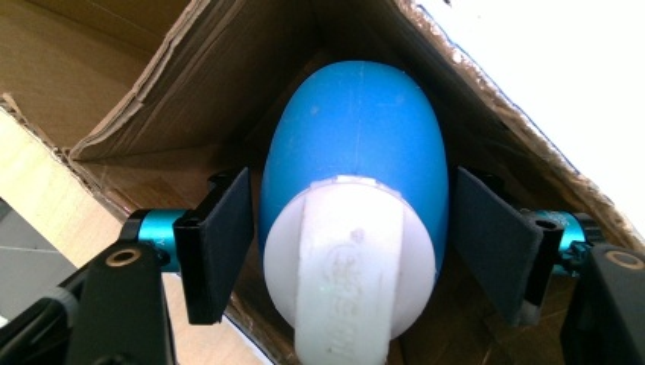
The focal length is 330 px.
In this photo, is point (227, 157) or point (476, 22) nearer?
point (227, 157)

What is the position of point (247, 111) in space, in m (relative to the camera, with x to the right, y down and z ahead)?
(-0.044, -0.041, 0.193)

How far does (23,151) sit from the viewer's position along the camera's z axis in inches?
11.44

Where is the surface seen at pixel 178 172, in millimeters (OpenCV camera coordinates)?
(-58, -4, 132)

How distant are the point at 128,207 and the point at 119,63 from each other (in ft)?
0.419

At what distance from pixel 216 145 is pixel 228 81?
59mm

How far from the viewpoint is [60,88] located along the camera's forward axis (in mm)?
119

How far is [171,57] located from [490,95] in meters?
0.082

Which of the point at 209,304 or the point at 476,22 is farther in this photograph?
the point at 476,22

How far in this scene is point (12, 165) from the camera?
0.293 m

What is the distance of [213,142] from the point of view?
18.2 cm

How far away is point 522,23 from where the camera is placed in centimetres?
22.1

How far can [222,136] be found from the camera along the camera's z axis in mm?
188

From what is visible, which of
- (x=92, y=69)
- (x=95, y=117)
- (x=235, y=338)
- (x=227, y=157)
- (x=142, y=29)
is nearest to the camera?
(x=95, y=117)

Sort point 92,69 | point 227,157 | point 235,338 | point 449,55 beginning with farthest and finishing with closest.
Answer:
point 235,338, point 227,157, point 92,69, point 449,55

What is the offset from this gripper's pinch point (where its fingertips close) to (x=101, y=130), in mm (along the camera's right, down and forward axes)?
(-71, -22, -23)

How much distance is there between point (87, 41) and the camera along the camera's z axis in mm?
169

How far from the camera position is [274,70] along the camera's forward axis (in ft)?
0.590

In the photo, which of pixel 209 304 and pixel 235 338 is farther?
pixel 235 338

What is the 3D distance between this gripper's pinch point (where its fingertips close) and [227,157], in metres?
0.100

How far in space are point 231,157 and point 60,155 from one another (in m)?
0.102

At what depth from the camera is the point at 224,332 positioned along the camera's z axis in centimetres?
28.8

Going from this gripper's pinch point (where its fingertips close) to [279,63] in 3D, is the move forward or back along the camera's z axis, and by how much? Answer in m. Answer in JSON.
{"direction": "forward", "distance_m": 0.062}

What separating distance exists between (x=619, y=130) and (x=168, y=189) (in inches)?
11.15

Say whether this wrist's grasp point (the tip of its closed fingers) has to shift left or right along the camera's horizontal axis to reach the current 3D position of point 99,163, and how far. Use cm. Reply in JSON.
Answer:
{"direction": "left", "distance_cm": 7.7}

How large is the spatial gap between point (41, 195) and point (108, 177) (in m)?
0.272

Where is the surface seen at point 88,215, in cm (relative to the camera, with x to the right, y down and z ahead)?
(-20.8, 2.9, 29.2)
